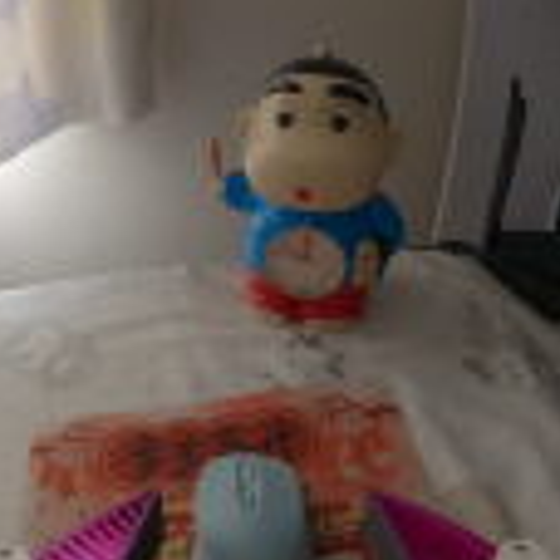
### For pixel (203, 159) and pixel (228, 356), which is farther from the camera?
Pixel (203, 159)

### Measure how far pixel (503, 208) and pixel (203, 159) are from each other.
15.8 in

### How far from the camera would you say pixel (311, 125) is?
10.5 in

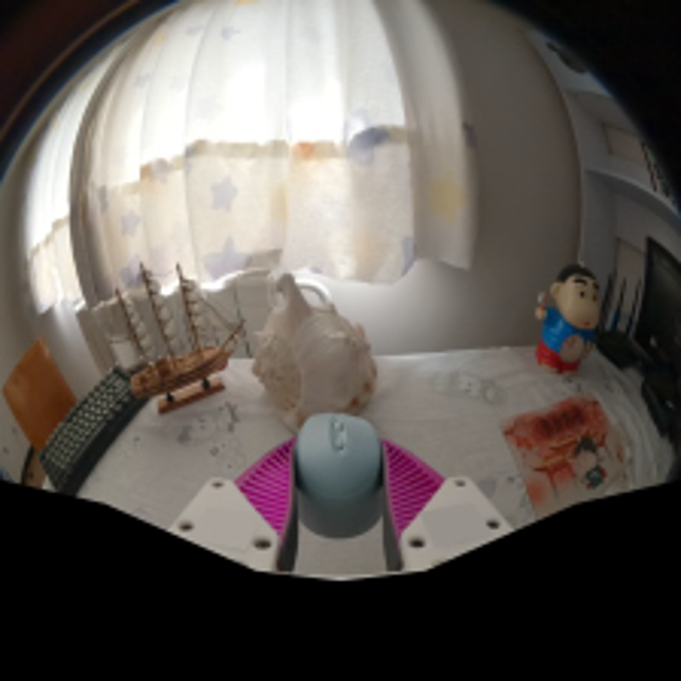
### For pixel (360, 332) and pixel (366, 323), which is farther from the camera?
Pixel (366, 323)

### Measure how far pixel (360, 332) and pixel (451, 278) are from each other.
15.2 in

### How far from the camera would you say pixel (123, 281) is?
21.8 in

